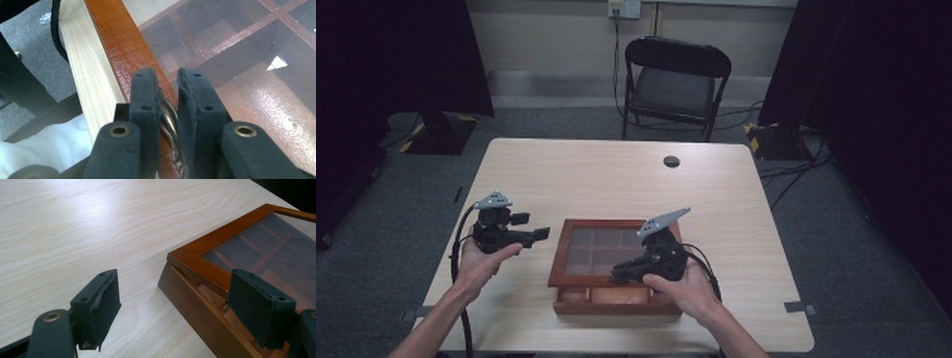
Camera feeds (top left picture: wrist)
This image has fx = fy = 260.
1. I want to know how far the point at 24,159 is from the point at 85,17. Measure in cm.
21.5 cm
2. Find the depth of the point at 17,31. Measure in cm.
169.0 cm
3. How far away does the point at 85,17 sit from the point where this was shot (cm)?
36.0 cm
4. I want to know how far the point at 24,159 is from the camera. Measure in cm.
35.0 cm
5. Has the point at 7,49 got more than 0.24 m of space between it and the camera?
yes
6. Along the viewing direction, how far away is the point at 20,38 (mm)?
1637 mm
